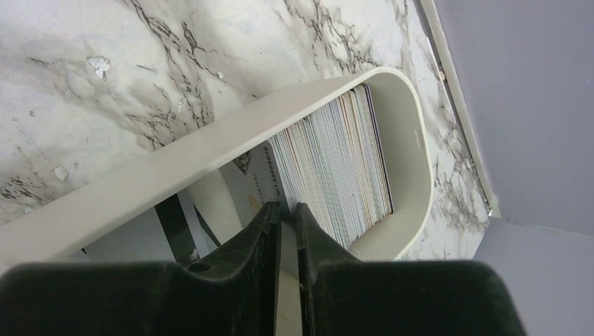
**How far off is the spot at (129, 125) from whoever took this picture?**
15.2 cm

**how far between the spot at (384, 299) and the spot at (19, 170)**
16.2 cm

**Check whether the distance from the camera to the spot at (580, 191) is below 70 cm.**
Yes

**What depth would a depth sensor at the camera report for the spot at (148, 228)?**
16.3 cm

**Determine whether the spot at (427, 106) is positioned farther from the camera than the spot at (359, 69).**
Yes

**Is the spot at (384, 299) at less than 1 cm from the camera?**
No

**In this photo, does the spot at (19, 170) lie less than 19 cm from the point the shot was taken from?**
Yes

